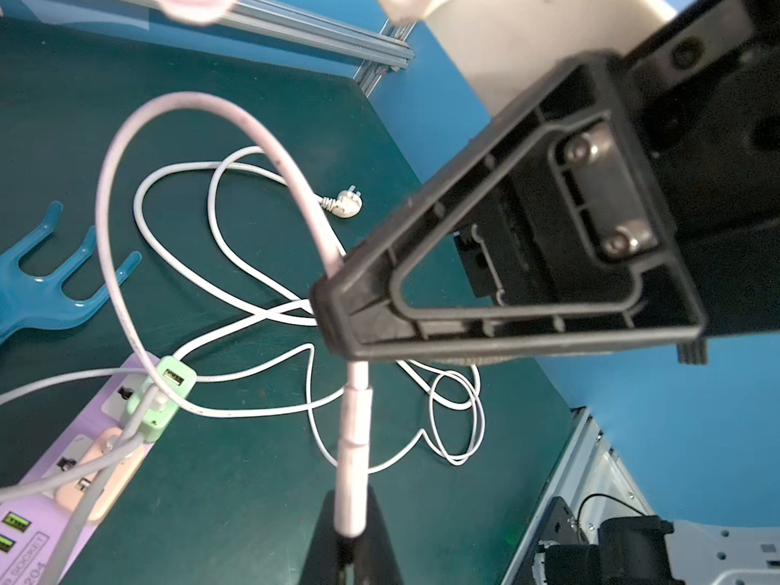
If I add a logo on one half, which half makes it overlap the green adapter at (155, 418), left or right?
left
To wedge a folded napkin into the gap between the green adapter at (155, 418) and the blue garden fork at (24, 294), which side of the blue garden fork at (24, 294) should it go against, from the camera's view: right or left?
right
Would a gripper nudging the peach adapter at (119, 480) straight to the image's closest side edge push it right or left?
left
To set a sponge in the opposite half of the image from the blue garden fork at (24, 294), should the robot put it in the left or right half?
right
